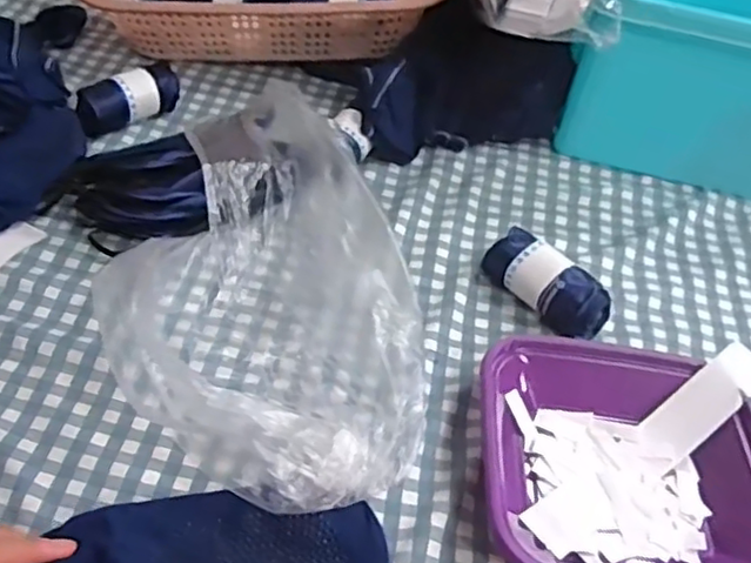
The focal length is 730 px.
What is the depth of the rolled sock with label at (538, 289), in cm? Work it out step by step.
Edge pixels: (496, 241), (602, 328)
Real size ≈ 10.5 cm
Size in pixels = sqrt((602 - 496)^2 + (328 - 241)^2) = 137 px
Distance from the camera = focal length * real size / size in pixels = 730 * 10.5 / 137 = 55.9 cm
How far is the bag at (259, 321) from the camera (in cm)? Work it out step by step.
Edge pixels: (270, 79), (270, 511)
Real size ≈ 31.5 cm
Size in pixels = 511 - 79 = 432 px
Distance from the camera = focal length * real size / size in pixels = 730 * 31.5 / 432 = 53.2 cm
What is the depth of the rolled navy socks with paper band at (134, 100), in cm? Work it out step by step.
Edge pixels: (77, 116), (179, 80)
Real size ≈ 9.8 cm
Size in pixels = sqrt((179 - 77)^2 + (116 - 80)^2) = 108 px
Distance from the camera = focal length * real size / size in pixels = 730 * 9.8 / 108 = 66.2 cm
